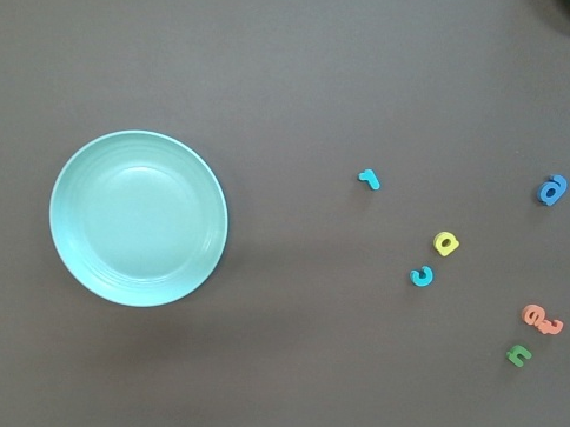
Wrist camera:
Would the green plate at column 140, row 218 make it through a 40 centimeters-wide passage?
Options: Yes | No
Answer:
Yes
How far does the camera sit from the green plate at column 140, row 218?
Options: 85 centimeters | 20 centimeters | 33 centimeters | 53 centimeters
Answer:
53 centimeters
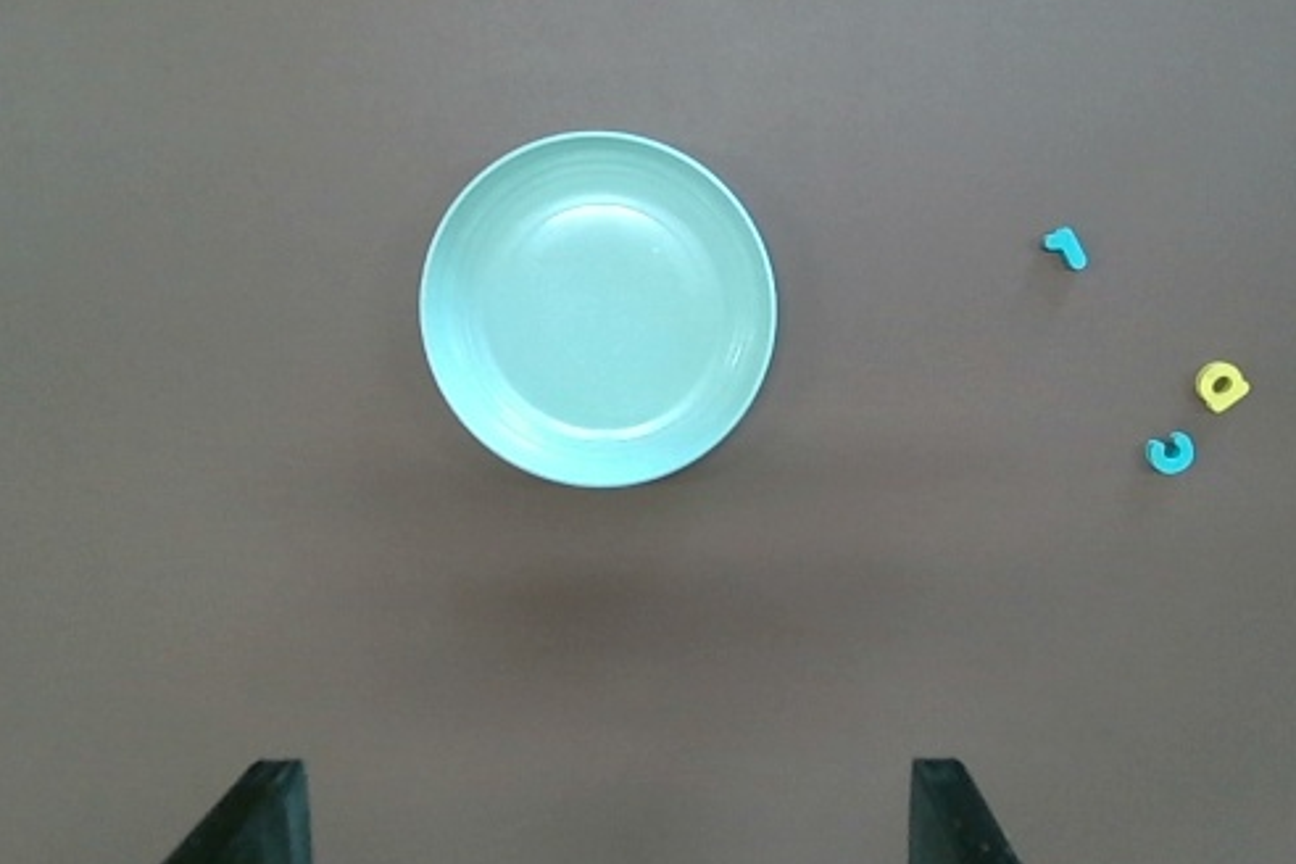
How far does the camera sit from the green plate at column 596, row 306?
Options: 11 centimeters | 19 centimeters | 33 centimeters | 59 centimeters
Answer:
59 centimeters
